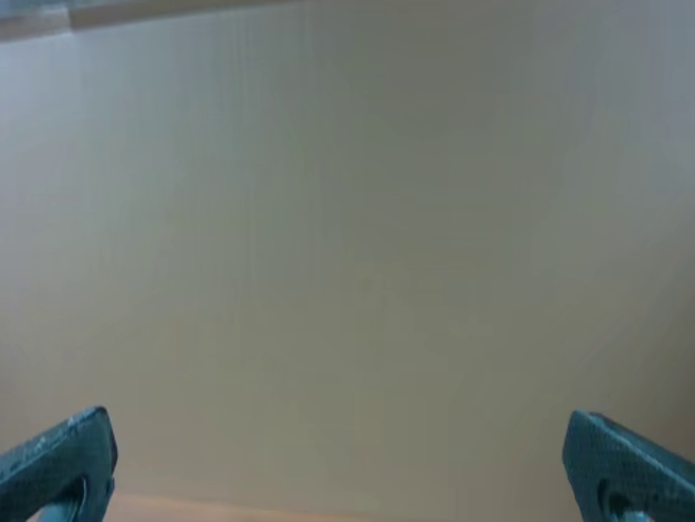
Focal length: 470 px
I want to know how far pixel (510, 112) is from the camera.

55.5 centimetres

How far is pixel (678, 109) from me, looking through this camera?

51.6 centimetres

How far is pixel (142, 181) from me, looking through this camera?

68.6 centimetres

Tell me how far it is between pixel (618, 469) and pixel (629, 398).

61.7 centimetres

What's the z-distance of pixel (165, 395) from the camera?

74.3 centimetres

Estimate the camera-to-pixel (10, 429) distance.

82.9 centimetres

